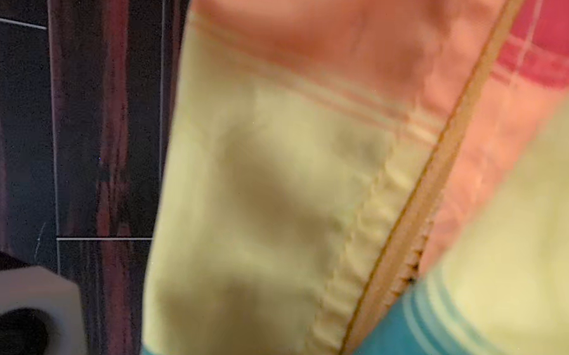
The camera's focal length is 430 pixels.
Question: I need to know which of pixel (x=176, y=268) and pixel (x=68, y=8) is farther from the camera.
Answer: Pixel (x=68, y=8).

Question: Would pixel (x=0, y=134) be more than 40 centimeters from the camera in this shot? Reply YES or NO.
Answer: YES.

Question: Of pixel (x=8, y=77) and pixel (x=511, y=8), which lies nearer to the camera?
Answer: Pixel (x=511, y=8).

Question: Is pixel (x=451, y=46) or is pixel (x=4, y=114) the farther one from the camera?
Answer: Pixel (x=4, y=114).

